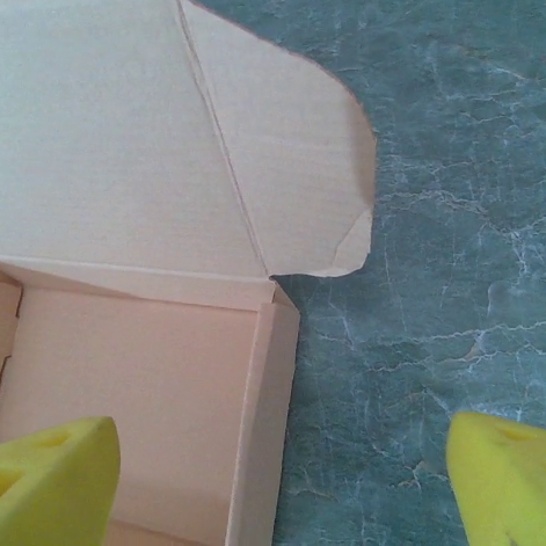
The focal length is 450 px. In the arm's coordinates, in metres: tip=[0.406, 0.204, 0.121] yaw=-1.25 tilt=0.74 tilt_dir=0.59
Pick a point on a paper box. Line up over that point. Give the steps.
Paper box: at (129, 158)
Going straight down, the gripper lands at: (338, 407)
Offset right in the image ≈ -0.045 m
Offset up in the image ≈ 0.071 m
Image right, in the arm's axes = (cos(yaw), sin(yaw)) = (cos(-1.25), sin(-1.25)) = (0.315, -0.949)
Image up, in the arm's axes = (-sin(yaw), cos(yaw)) = (0.949, 0.315)
Move = offset right * image right + offset up * image up = -0.045 * (0.315, -0.949) + 0.071 * (0.949, 0.315) = (0.053, 0.065) m
Target = tip + move = (0.406, 0.204) + (0.053, 0.065) = (0.459, 0.269) m
Distance to move = sqrt(0.053^2 + 0.065^2) = 0.084 m
Lined up already (within 0.02 m)? 0.084 >= 0.02, so no
